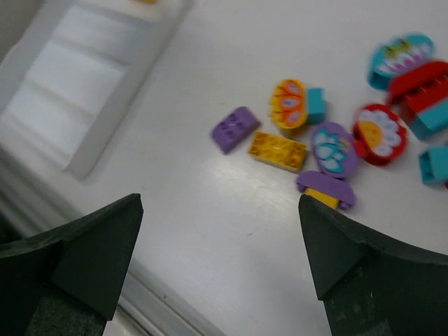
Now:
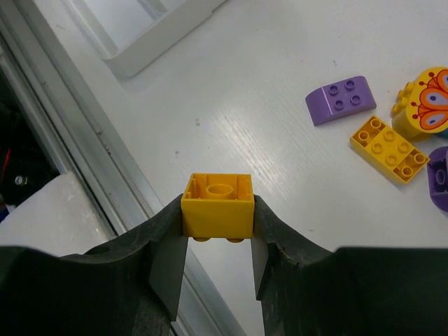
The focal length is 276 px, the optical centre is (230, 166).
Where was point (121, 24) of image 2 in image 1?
[71, 140]
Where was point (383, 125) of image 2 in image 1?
[265, 135]
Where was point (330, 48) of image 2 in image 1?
[216, 96]
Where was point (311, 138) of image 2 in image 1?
[226, 165]
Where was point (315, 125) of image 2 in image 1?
[225, 154]
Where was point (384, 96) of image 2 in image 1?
[265, 113]
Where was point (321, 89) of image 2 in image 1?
[215, 127]
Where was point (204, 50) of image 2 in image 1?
[133, 134]
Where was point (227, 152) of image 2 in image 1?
[172, 201]
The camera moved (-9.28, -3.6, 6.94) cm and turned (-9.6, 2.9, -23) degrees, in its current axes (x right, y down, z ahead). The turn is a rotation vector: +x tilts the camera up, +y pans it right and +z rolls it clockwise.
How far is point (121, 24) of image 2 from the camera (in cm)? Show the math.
Match in image 1: (71, 140)
Lens distortion: small
With the camera's turn undone = (71, 140) rotated by (9.6, -2.9, 23) degrees = (78, 23)
Shift in x = 78 - 121 = -43 px
Pixels from centre = 78 - 230 = -152 px
Depth = (focal length × move right - pixels from centre × move ahead) / shift = (276 × (-9.28) - (-152) × 6.94) / (-43) = (-2561.28 - (-1054.88)) / (-43) = -1506.4 / (-43) = 35.0 cm
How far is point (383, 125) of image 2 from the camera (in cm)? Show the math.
Match in image 1: (265, 135)
Lens distortion: small
With the camera's turn undone = (265, 135) rotated by (9.6, -2.9, 23) degrees = (271, 102)
Shift in x = 271 - 383 = -112 px
Pixels from centre = 271 - 230 = 41 px
Depth = (focal length × move right - pixels from centre × move ahead) / shift = (276 × (-9.28) - 41 × 6.94) / (-112) = (-2561.28 - 284.54) / (-112) = -2845.82 / (-112) = 25.4 cm
